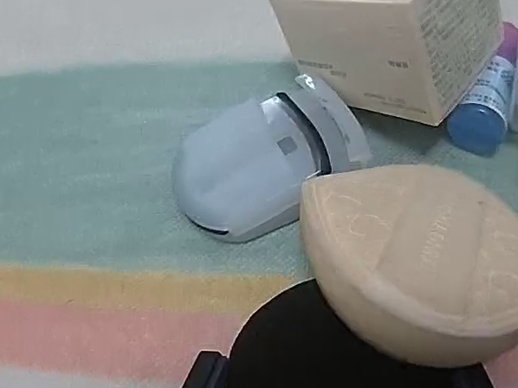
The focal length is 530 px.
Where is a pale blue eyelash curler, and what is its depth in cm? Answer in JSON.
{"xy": [252, 166], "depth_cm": 14.7}
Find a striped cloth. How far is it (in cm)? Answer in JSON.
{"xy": [9, 184], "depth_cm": 15.8}
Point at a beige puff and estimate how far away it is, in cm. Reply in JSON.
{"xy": [425, 270], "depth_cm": 10.5}
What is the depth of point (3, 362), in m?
0.13
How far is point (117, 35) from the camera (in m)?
0.19
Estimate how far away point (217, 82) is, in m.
0.18
